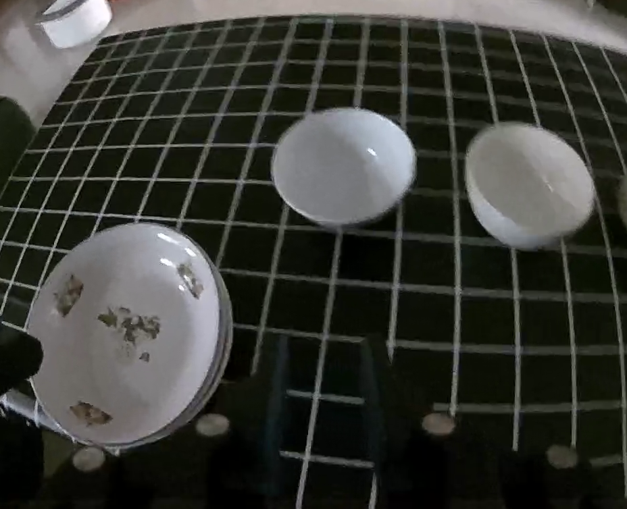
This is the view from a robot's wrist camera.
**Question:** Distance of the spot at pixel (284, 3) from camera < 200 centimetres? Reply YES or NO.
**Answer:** YES

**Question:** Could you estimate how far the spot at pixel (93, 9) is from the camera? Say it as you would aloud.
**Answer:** One hundred twenty-six centimetres

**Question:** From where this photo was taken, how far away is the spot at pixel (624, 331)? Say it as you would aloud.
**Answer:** Twenty-five centimetres

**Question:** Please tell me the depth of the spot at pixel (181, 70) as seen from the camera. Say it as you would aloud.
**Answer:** Forty-five centimetres

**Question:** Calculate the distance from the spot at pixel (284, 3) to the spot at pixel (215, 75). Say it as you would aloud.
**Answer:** One hundred one centimetres

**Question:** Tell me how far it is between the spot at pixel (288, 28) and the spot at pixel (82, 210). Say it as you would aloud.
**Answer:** Thirty-three centimetres

